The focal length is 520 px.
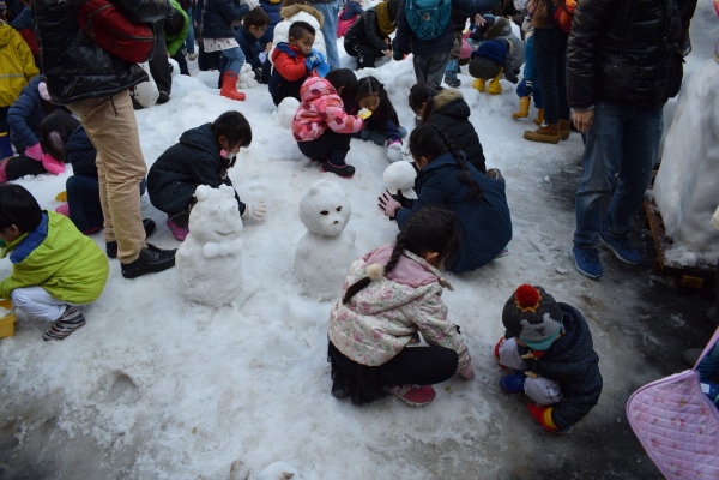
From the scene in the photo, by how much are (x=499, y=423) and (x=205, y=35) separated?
641 cm

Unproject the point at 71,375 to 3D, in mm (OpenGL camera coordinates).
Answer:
(-1590, -744, -2861)

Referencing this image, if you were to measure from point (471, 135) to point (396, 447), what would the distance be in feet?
8.51

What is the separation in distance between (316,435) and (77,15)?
251 cm

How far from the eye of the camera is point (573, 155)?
5785 mm

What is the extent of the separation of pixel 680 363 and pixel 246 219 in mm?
3097

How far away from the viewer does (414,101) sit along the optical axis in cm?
477

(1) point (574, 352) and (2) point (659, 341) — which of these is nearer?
(1) point (574, 352)

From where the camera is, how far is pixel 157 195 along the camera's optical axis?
3768mm

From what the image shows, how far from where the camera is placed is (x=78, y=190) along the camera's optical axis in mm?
3742

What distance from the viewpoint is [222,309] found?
322cm

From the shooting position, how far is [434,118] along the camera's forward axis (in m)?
4.15

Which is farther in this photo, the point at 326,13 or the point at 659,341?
the point at 326,13

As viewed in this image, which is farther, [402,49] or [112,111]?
[402,49]

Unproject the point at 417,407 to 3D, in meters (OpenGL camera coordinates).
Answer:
(0.30, -0.87, -2.71)

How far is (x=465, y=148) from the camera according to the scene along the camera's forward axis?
4152 millimetres

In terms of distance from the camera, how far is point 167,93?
5848 millimetres

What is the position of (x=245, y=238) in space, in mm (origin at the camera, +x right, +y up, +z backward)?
(-859, 13, -3893)

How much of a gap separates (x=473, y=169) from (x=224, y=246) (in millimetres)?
1856

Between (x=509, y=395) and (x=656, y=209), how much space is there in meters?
2.42

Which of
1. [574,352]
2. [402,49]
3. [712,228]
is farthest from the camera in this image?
[402,49]

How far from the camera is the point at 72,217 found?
3.82 metres

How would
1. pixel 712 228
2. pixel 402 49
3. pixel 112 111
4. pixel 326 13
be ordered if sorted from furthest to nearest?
1. pixel 326 13
2. pixel 402 49
3. pixel 712 228
4. pixel 112 111
